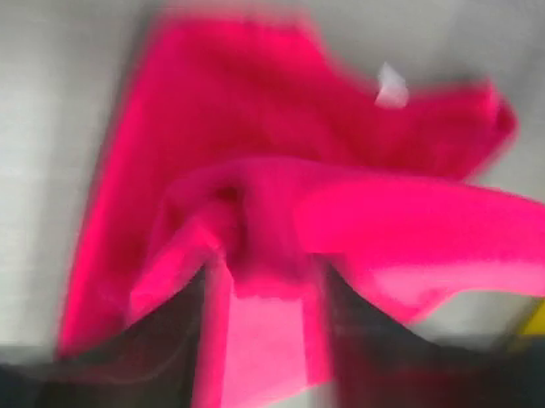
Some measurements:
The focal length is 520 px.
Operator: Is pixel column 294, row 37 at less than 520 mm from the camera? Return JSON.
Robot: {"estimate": true}
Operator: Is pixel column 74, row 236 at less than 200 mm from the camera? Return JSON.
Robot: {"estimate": false}
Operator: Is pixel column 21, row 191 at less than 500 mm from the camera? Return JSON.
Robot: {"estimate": true}
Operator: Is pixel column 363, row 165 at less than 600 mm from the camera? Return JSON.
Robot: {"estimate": true}
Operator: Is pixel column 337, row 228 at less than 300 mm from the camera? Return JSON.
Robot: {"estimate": true}
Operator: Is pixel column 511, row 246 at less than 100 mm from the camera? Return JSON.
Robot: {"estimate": false}
